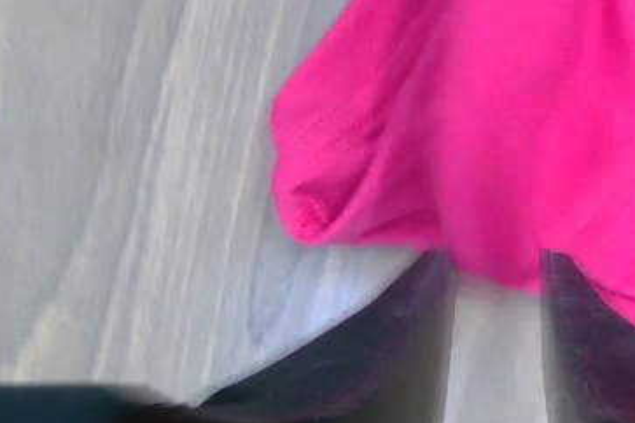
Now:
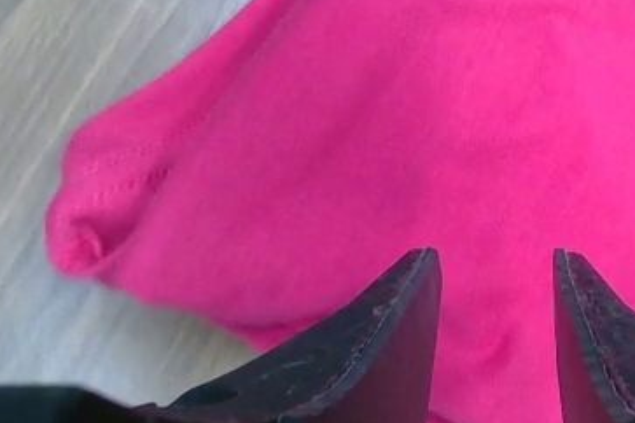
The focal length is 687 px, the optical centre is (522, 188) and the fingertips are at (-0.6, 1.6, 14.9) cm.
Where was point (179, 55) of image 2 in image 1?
out of view
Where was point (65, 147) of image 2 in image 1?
[269, 120]
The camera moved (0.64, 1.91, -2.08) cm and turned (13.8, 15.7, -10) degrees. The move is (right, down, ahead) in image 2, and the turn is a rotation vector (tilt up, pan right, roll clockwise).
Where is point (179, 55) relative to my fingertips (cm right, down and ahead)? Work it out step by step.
Match in image 1: out of view, so can't triangulate
Depth ≈ 20.8 cm
Right of the camera = (x - centre x) · depth / focal length = (179 - 522) · 20.8 / 687 = -10.4 cm
Down from the camera = (y - centre y) · depth / focal length = (55 - 188) · 20.8 / 687 = -4.0 cm
Offset = (right, down, depth) - fingertips = (-10.4, -4.0, 20.8) - (-0.6, 1.6, 14.9) = (-9.8, -5.6, 5.9) cm
Between the fingers? no
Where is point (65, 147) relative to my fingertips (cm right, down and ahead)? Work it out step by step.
Match in image 1: (269, 120)
Lens distortion: small
Corrected for the turn = (269, 120) rotated by (-13.8, -15.7, 10) degrees = (30, 221)
Shift in y = 221 - 147 = 74 px
Pixels from centre = 221 - 188 = 33 px
Depth = (focal length · move down - pixels from centre · move ahead) / shift = (687 · 1.91 - 33 · (-2.08)) / 74 = (1312.17 - (-68.64)) / 74 = 1380.81 / 74 = 18.7 cm
Right of the camera = (x - centre x) · depth / focal length = (65 - 522) · 18.7 / 687 = -12.4 cm
Down from the camera = (y - centre y) · depth / focal length = (147 - 188) · 18.7 / 687 = -1.1 cm
Offset = (right, down, depth) - fingertips = (-12.4, -1.1, 18.7) - (-0.6, 1.6, 14.9) = (-11.8, -2.7, 3.8) cm
Between the fingers? no
